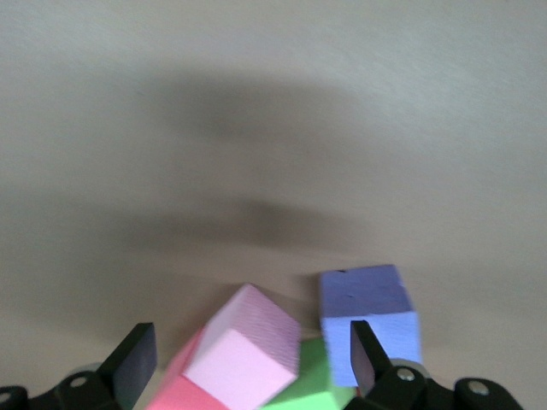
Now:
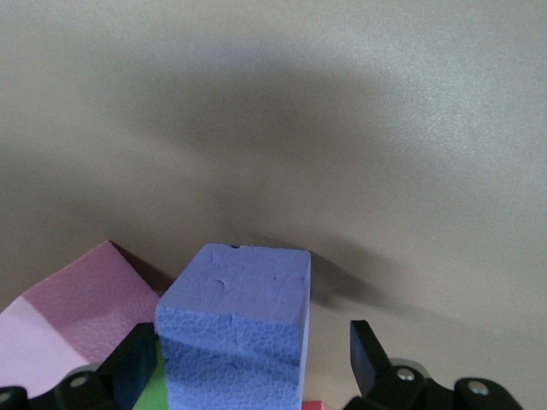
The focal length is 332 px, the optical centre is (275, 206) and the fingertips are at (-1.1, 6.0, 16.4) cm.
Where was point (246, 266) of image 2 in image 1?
[359, 282]
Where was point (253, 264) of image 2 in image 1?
[362, 280]
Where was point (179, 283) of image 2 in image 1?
[327, 301]
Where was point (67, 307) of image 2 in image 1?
[251, 330]
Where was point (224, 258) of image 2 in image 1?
[341, 280]
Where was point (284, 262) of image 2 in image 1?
[382, 275]
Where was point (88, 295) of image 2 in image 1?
[257, 320]
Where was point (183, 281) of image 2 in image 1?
[328, 300]
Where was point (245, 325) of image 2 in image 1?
[381, 320]
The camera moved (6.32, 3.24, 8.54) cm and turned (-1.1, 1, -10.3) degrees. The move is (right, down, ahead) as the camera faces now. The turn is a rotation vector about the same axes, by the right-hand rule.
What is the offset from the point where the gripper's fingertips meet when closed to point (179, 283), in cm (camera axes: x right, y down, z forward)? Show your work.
Match in image 1: (327, 301)
Lens distortion: small
Corrected for the turn = (327, 301) rotated by (1.1, -1, 10.3) degrees = (304, 301)
Parallax in x = 304 - 179 = 125 px
Pixels from centre = 304 - 275 = 29 px
Depth = (focal length * move right - pixels from centre * move ahead) / parallax = (332 * 6.32 - 29 * 8.54) / 125 = (2098.24 - 247.66) / 125 = 1850.58 / 125 = 14.8 cm
Right of the camera = (x - centre x) * depth / focal length = (179 - 275) * 14.8 / 332 = -4.3 cm
Down from the camera = (y - centre y) * depth / focal length = (283 - 206) * 14.8 / 332 = 3.4 cm
From the fingertips = (right, down, depth) - fingertips = (-4.3, 3.4, 14.8) - (-1.1, 6.0, 16.4) = (-3.2, -2.6, -1.6) cm
If I closed now, would that point be between the fingertips? no
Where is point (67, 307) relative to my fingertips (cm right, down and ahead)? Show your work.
Match in image 1: (251, 330)
Lens distortion: small
Corrected for the turn = (251, 330) rotated by (1.1, -1, 10.3) degrees = (224, 316)
Parallax in x = 224 - 67 = 157 px
Pixels from centre = 224 - 275 = -51 px
Depth = (focal length * move right - pixels from centre * move ahead) / parallax = (332 * 6.32 - (-51) * 8.54) / 157 = (2098.24 - (-435.54)) / 157 = 2533.78 / 157 = 16.1 cm
Right of the camera ≈ -10.2 cm
Down from the camera ≈ 5.0 cm
From the fingertips = (right, down, depth) - fingertips = (-10.2, 5.0, 16.1) - (-1.1, 6.0, 16.4) = (-9.1, -1.0, -0.3) cm
If I closed now, would that point be between the fingertips? no
